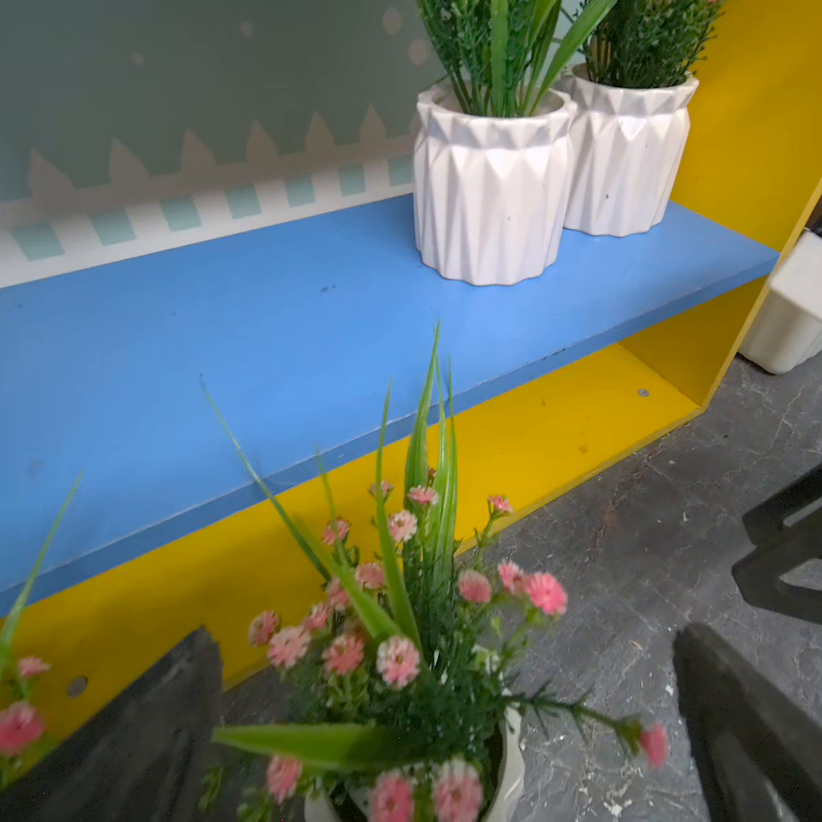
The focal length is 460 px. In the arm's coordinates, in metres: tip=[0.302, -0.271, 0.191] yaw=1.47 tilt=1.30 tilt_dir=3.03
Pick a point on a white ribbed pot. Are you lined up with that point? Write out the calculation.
White ribbed pot: pixel (490, 164)
Where the gripper would land if lowered straight down: (441, 704)
Error right in the image: about 0.024 m
Error up in the image: about 0.204 m
Image right, in the arm's axes = (cos(yaw), sin(yaw)) = (cos(1.47), sin(1.47)) = (0.101, 0.995)
Image up, in the arm's axes = (-sin(yaw), cos(yaw)) = (-0.995, 0.101)
Move = error right * image right + error up * image up = 0.024 * (0.101, 0.995) + 0.204 * (-0.995, 0.101) = (-0.201, 0.044) m
Target = tip + move = (0.302, -0.271) + (-0.201, 0.044) = (0.101, -0.227) m
Length of the move = sqrt((-0.201)^2 + 0.044^2) = 0.206 m
Lined up (within 0.02 m)? 0.206 >= 0.02, so no
